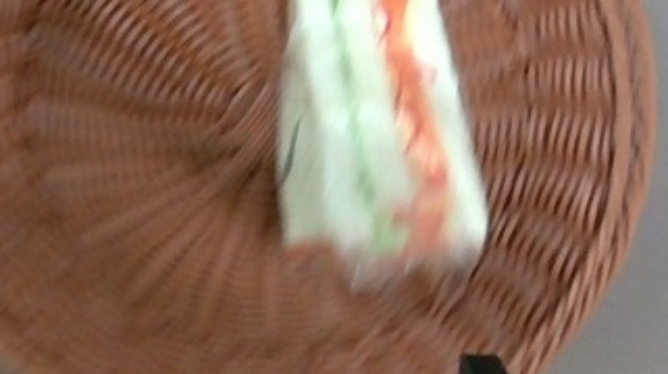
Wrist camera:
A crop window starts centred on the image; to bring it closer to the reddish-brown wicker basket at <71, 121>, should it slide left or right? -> left
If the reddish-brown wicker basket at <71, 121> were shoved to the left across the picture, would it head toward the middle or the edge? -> the edge
